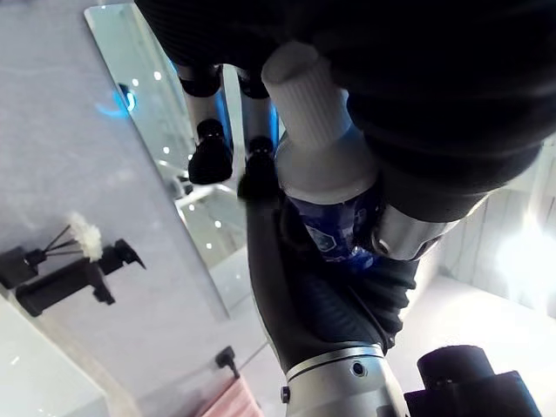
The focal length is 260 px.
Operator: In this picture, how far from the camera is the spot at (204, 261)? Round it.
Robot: 68 centimetres
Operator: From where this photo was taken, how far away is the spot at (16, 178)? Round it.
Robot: 42 centimetres
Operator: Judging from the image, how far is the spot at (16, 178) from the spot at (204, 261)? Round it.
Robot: 39 centimetres
